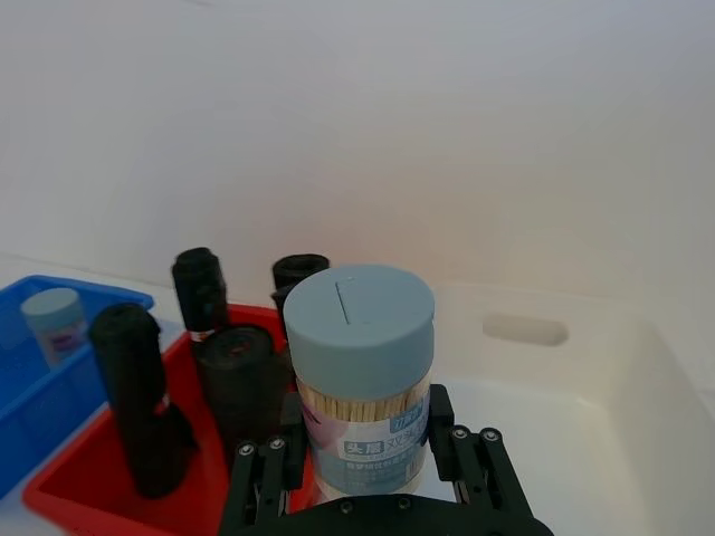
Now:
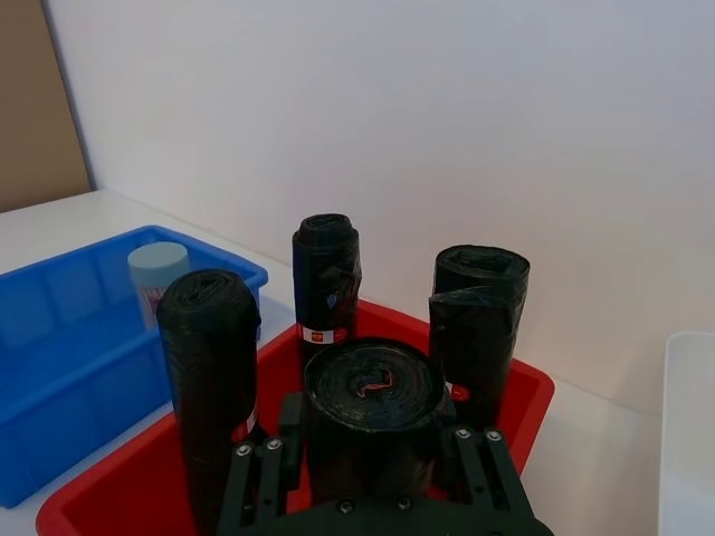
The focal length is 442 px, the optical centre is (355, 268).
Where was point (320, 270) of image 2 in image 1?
[196, 289]
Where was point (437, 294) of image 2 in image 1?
[276, 291]
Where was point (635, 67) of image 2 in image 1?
[384, 120]
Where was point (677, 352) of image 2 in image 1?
[437, 297]
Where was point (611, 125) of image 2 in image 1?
[379, 156]
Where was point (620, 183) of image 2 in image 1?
[393, 193]
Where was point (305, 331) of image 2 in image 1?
[193, 334]
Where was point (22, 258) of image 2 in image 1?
out of view
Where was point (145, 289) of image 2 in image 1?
[45, 332]
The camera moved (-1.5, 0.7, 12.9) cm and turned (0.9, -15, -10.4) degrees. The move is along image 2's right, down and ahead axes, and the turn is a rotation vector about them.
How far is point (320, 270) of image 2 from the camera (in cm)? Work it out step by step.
Same point in image 1: (196, 289)
Lens distortion: small
With the camera's turn undone = (196, 289) rotated by (-0.9, 15, 10.4) degrees = (316, 277)
Disparity in y = 277 − 270 = 7 px, too small to triangulate
Estimated depth ≈ 25.8 cm
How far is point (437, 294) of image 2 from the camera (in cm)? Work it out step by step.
Same point in image 1: (276, 291)
Lens distortion: small
With the camera's turn undone = (276, 291) rotated by (-0.9, 15, 10.4) degrees = (389, 294)
Disparity in x = 389 − 437 = -48 px
Pixels from centre = 389 − 355 = 34 px
Depth = (focal length × move right − pixels from centre × move ahead) ÷ disparity = (442 × (-1.5) − 34 × 12.9) ÷ (-48) = (-663 − 438.6) ÷ (-48) = -1101.6 ÷ (-48) = 22.9 cm
